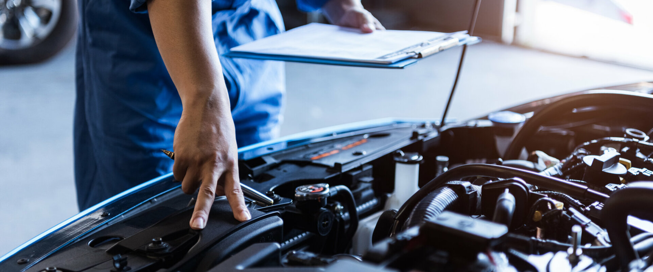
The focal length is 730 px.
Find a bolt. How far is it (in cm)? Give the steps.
Location: (575, 245)
Endpoints: (573, 265), (577, 225)
Size in pixels = √((577 − 573)² + (265 − 225)²) = 40 px
Actual size ≈ 3.9 cm
Depth = focal length × actual size / size in pixels = 730 × 3.9 / 40 = 71.2 cm
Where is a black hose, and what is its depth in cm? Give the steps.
Location: (496, 173)
Endpoints: (398, 210), (607, 195)
Size in pixels = √((607 − 398)² + (210 − 195)²) = 210 px
Actual size ≈ 22.6 cm
Depth = focal length × actual size / size in pixels = 730 × 22.6 / 210 = 78.6 cm
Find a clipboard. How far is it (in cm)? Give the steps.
Location: (374, 63)
Endpoints: (223, 55), (480, 41)
Size in pixels = √((480 − 223)² + (55 − 41)²) = 257 px
Actual size ≈ 32.3 cm
Depth = focal length × actual size / size in pixels = 730 × 32.3 / 257 = 91.7 cm
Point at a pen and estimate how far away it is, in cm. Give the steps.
Location: (245, 188)
Endpoints: (161, 149), (273, 203)
Size in pixels = √((273 − 161)² + (203 − 149)²) = 124 px
Actual size ≈ 14.2 cm
Depth = focal length × actual size / size in pixels = 730 × 14.2 / 124 = 83.6 cm
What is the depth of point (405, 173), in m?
0.967
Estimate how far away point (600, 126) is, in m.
1.110
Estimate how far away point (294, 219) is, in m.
0.883
